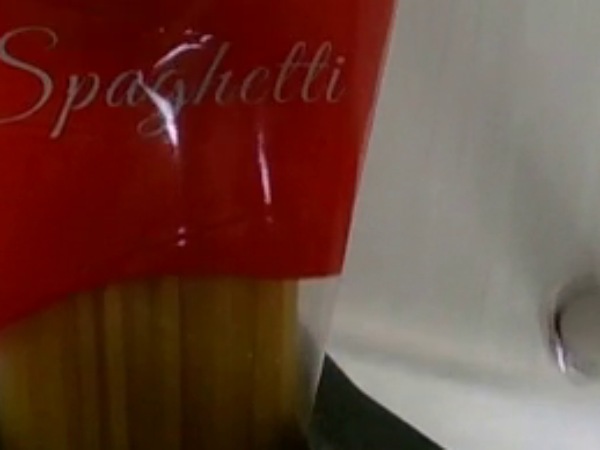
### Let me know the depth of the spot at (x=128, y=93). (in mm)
Around 80 millimetres.

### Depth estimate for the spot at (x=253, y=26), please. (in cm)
About 8.1 centimetres.

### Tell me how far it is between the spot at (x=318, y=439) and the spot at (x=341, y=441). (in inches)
I'd say 0.1 inches.

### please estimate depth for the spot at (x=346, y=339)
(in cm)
About 25.4 centimetres from the camera.

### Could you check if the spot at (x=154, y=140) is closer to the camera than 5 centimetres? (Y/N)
N

